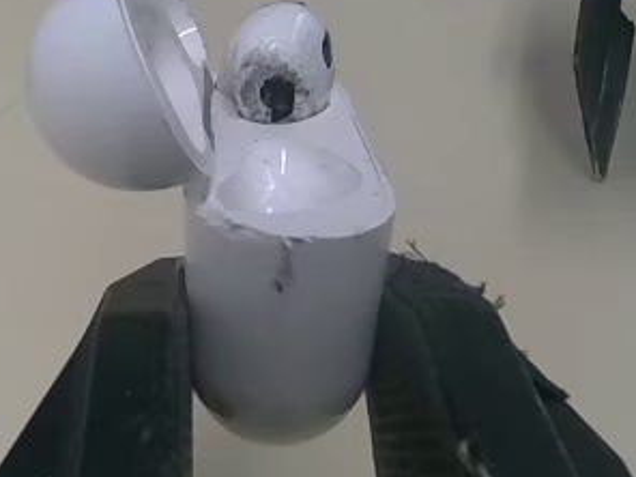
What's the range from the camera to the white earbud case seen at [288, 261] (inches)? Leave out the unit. 2.9
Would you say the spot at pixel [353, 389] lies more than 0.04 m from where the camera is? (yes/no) yes
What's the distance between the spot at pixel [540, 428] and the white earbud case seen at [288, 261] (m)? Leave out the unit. 0.024
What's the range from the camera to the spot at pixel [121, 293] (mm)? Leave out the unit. 81
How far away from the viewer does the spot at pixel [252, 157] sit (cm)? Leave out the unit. 7.7
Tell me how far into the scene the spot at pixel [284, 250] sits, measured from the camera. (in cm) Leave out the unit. 7.3
